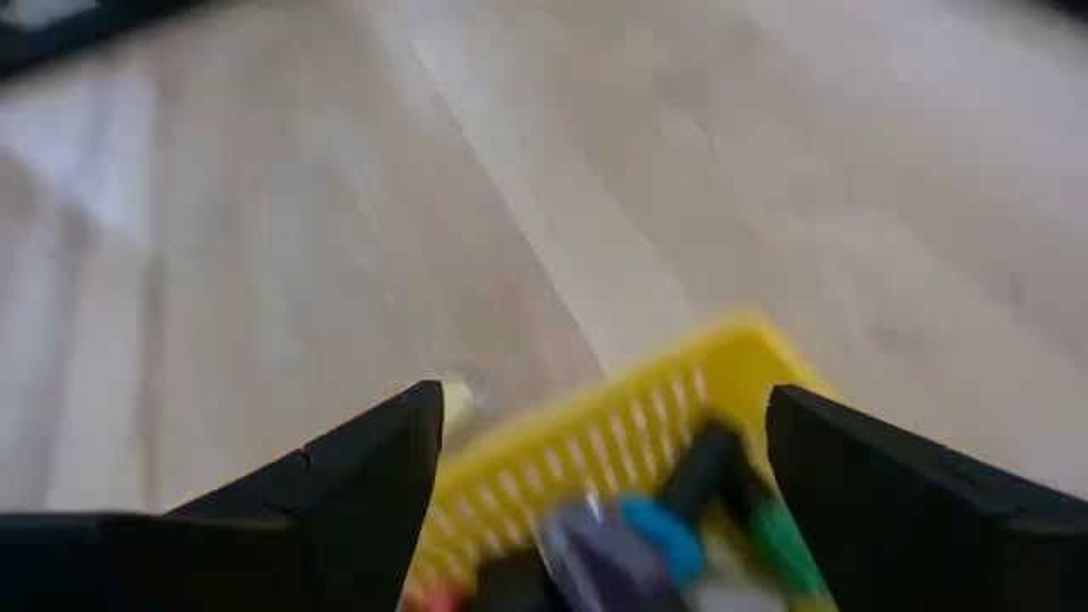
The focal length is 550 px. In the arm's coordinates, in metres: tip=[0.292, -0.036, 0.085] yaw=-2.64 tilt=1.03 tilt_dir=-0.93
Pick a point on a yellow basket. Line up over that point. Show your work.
Yellow basket: pixel (578, 432)
Going straight down, the gripper lands at: (632, 493)
Error right in the picture ≈ -0.013 m
Error up in the picture ≈ 0.013 m
Picture right, in the arm's axes = (cos(yaw), sin(yaw)) = (cos(-2.64), sin(-2.64)) = (-0.877, -0.481)
Picture up, in the arm's axes = (-sin(yaw), cos(yaw)) = (0.481, -0.877)
Move = error right × picture right + error up × picture up = -0.013 × (-0.877, -0.481) + 0.013 × (0.481, -0.877) = (0.018, -0.005) m
Goal = tip + move = (0.292, -0.036) + (0.018, -0.005) = (0.310, -0.041) m
Length of the move = √(0.018² + (-0.005)²) = 0.019 m
Lined up before the move (within 0.02 m)? 0.019 < 0.02, so yes
